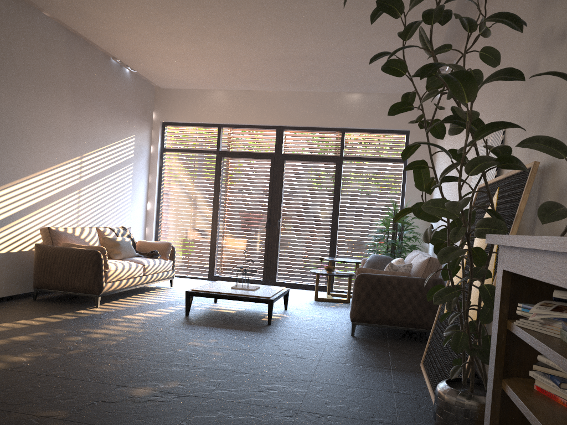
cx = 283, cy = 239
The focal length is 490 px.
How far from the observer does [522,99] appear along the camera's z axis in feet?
10.8

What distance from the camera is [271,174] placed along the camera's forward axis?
29.2 feet

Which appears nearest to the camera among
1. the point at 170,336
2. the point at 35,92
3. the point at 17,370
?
the point at 17,370

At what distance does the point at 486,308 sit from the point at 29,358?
10.7 ft

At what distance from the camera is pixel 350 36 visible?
579 centimetres

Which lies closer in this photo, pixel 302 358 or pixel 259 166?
pixel 302 358

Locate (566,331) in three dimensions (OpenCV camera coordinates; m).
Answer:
(0.89, 0.29, 1.53)

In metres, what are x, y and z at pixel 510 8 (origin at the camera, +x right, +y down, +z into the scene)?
(1.78, -1.82, 3.85)

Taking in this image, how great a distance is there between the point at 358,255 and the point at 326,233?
2.27 feet

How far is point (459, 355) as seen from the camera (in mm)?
3088

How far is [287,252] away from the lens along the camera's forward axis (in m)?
8.95

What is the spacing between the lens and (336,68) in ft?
22.9

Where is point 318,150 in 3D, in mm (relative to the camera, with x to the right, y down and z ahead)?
(622, -1606, 8817)

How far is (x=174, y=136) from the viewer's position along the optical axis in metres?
9.31

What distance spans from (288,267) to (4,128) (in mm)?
5025

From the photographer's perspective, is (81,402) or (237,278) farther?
(237,278)

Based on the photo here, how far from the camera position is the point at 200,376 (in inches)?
141

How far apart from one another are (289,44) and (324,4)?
1.24 m

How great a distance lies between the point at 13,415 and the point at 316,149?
275 inches

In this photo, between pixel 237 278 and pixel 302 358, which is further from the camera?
pixel 237 278

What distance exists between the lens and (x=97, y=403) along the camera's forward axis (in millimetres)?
2940

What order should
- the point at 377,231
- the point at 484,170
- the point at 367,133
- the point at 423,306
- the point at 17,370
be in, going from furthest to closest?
the point at 367,133 → the point at 377,231 → the point at 423,306 → the point at 17,370 → the point at 484,170

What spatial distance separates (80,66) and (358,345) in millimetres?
5401
